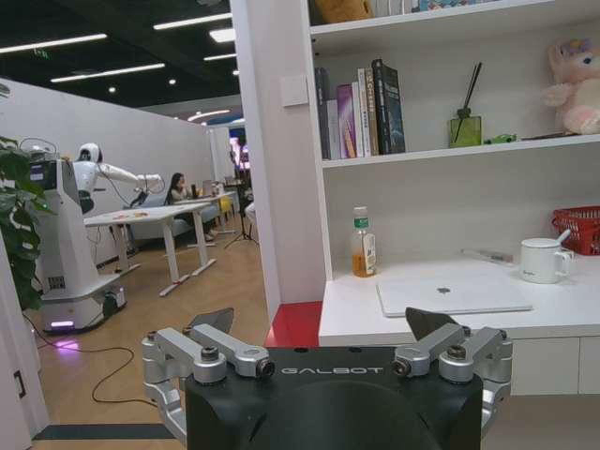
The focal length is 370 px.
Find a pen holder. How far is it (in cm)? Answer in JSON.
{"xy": [465, 130], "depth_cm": 112.3}
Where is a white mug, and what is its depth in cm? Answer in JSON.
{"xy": [545, 262], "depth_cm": 86.7}
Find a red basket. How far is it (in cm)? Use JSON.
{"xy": [582, 220], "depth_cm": 99.4}
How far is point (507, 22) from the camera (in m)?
0.980
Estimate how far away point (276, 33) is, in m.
1.173
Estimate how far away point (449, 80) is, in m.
1.129
